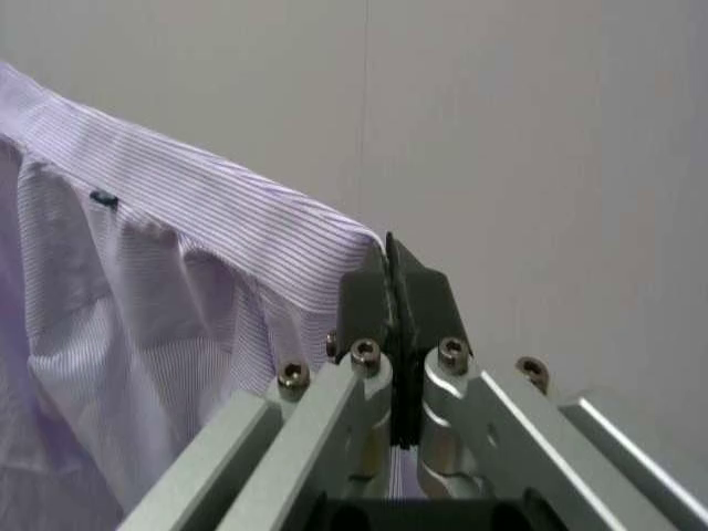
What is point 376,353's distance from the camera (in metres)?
0.093

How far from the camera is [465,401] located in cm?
8.7

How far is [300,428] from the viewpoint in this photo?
7.0 centimetres

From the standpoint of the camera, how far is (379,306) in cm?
11.3

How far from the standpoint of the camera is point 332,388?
0.080 meters

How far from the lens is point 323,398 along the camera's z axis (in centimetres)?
7.8

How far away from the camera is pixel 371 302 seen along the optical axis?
0.375 feet

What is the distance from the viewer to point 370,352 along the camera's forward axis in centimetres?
9.4
